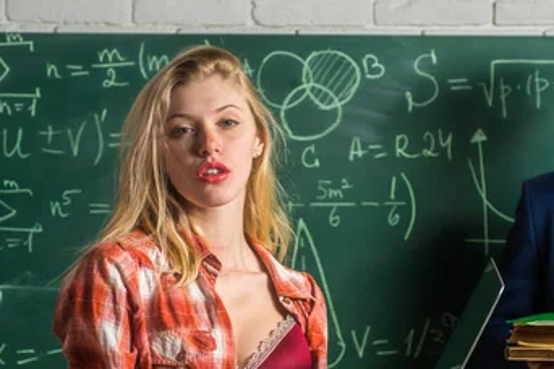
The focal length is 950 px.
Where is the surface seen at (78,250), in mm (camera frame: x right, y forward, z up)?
(-573, 2762, -190)

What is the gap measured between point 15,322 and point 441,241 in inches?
49.2

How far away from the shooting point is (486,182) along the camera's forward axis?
2.73 metres

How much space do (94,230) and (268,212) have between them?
1.19 metres

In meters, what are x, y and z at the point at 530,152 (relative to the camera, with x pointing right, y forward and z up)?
(0.73, 2.72, 0.09)

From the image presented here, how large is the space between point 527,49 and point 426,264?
0.68 metres

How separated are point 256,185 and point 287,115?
3.63 ft

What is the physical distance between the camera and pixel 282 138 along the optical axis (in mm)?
2724

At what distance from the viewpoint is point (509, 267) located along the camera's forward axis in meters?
2.29

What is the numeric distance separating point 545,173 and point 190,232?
1288mm

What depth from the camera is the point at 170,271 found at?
144 centimetres

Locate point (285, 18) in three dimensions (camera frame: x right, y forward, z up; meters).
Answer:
(0.03, 2.77, 0.48)

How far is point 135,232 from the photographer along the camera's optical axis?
4.82 ft

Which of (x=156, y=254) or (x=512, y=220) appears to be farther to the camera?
(x=512, y=220)

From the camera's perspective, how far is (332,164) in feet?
9.04

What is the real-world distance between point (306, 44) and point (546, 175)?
32.0 inches

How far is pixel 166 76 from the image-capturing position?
60.4 inches

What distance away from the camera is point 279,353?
1540 millimetres

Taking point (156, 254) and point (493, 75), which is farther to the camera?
point (493, 75)

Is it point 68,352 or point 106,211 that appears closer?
point 68,352

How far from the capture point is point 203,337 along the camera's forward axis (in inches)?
55.9
